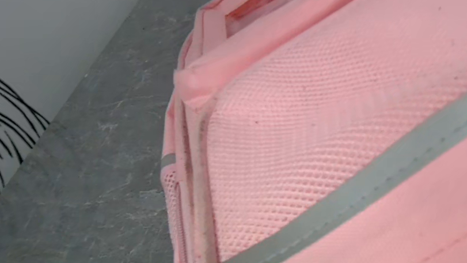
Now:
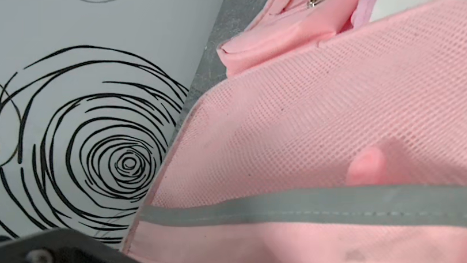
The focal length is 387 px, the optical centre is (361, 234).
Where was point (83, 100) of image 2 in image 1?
out of view
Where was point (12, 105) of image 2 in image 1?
out of view
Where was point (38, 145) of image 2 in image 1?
out of view
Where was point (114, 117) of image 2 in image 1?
out of view
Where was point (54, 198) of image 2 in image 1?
out of view
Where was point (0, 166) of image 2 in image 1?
out of view
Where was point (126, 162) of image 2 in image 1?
out of view
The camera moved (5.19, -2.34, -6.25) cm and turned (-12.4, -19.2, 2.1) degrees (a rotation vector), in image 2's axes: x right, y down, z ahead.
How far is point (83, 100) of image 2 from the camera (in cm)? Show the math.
Match in image 1: out of view, so can't triangulate
Depth by eye ≈ 55.6 cm
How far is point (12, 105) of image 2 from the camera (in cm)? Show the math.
Match in image 1: out of view, so can't triangulate
Depth by eye ≈ 50.7 cm
